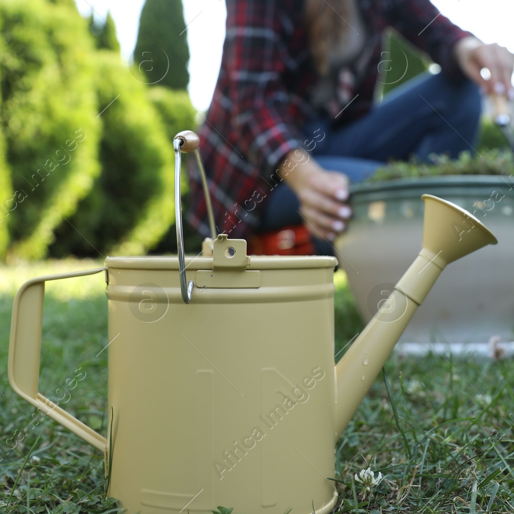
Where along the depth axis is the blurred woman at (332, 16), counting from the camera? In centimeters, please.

Roughly 142.9 cm from the viewpoint.

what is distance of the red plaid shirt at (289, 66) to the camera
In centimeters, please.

Somewhere near 143.2 cm.

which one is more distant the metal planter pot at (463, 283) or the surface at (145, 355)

That's the metal planter pot at (463, 283).

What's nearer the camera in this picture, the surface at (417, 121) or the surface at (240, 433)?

The surface at (240, 433) is nearer the lens.

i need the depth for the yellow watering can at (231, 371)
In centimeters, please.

Roughly 67.0 cm from the viewpoint.

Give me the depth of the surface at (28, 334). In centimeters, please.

About 73.1 cm from the camera.

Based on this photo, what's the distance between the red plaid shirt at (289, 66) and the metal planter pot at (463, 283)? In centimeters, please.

Just about 50.9 cm.

